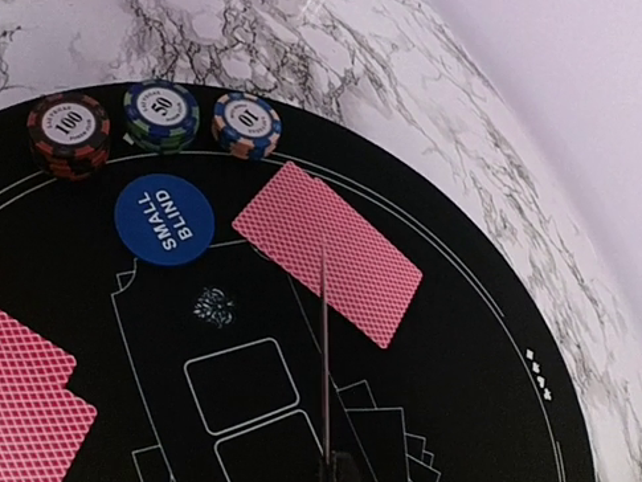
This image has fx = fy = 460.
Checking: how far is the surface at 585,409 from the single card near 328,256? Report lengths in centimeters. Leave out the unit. 25.0
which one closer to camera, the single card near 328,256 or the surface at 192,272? surface at 192,272
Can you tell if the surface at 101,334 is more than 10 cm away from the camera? Yes
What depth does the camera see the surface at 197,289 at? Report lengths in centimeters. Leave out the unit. 19.9
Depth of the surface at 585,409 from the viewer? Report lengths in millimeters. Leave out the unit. 305
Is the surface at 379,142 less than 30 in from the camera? Yes
